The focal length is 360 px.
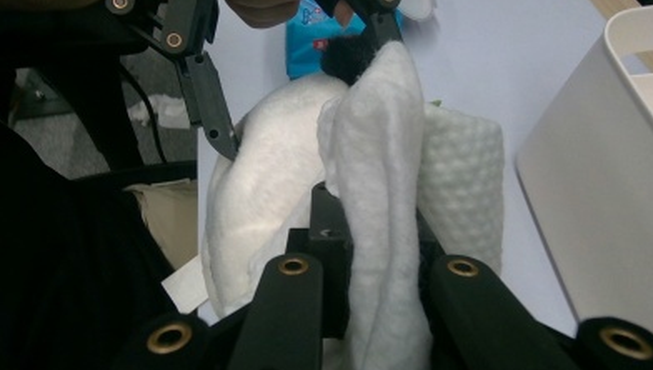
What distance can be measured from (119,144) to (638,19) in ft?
2.103

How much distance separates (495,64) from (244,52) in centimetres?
29.5

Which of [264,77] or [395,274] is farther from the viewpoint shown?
[264,77]

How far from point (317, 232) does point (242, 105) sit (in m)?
0.334

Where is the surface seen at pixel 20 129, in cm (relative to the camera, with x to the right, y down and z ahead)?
(-105.6, -19.3, 121.8)

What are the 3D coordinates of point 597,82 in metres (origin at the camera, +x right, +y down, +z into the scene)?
(0.174, -0.066, 0.234)

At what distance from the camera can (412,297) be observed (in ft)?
0.231

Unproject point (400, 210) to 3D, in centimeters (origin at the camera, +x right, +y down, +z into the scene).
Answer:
(1.6, 0.5, 7.7)

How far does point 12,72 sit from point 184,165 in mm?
1040

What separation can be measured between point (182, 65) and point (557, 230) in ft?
0.977

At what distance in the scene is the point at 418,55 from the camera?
0.426m

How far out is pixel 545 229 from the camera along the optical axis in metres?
0.307

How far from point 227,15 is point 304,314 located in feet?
1.589

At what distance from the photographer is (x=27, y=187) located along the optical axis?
35.8cm

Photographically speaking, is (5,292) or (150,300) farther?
(150,300)

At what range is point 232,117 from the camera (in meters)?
0.381

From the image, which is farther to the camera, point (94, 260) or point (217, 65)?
point (217, 65)

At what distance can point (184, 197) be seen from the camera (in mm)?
453

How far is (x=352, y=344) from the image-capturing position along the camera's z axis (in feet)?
0.249

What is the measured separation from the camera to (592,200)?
0.251 meters

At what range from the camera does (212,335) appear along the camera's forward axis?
0.190 feet

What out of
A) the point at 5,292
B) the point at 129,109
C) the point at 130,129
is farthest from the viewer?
the point at 129,109

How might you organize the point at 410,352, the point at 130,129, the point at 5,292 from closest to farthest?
the point at 410,352 < the point at 5,292 < the point at 130,129
